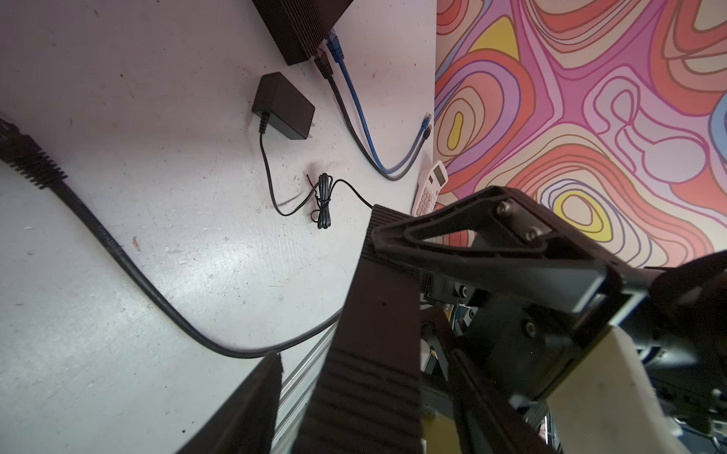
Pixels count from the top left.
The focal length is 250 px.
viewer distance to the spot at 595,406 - 4.0 in
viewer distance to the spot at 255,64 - 8.8 in
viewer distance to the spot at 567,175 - 24.2 in
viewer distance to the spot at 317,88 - 11.5 in
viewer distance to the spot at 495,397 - 2.7 in
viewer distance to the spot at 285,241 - 11.1 in
